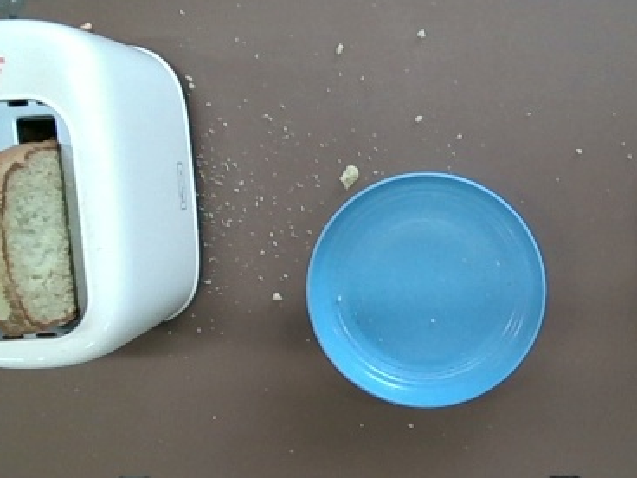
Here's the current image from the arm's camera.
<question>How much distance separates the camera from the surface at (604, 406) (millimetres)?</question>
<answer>562mm or so.</answer>
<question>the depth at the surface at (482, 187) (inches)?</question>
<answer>That's 20.9in.</answer>
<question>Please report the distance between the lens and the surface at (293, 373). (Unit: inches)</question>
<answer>Somewhere near 23.5in.</answer>
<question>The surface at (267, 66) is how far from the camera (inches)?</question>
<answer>22.3in.</answer>
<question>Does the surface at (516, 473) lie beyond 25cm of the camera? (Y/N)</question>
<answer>Y.</answer>
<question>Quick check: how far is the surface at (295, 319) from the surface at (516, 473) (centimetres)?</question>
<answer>About 24.0cm, straight-line.</answer>
